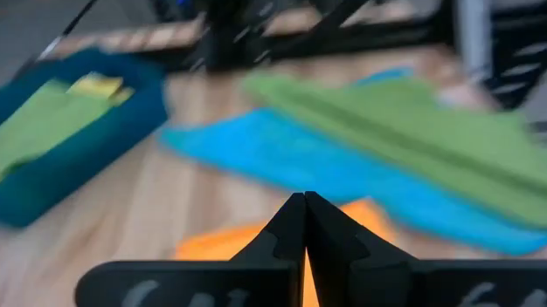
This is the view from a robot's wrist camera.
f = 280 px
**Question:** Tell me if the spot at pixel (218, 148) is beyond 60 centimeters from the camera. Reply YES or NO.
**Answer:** NO

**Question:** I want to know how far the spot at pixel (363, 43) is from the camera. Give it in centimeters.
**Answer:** 48.2

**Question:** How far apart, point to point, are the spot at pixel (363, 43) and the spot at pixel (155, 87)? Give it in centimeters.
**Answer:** 34.2

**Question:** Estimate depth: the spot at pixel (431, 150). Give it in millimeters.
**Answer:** 326

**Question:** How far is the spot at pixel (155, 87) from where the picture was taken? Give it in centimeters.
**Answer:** 36.8

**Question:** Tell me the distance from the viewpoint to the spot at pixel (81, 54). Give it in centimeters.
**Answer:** 42.9

